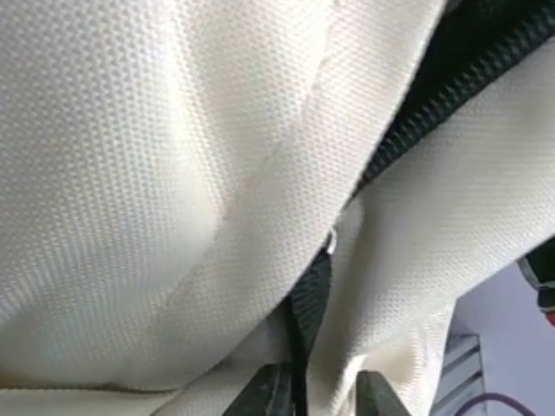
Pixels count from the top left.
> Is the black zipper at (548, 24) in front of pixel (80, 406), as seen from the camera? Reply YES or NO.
YES.
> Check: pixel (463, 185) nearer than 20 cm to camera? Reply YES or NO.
YES.
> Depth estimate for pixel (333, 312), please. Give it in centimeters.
13.7
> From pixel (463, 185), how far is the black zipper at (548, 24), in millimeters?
27
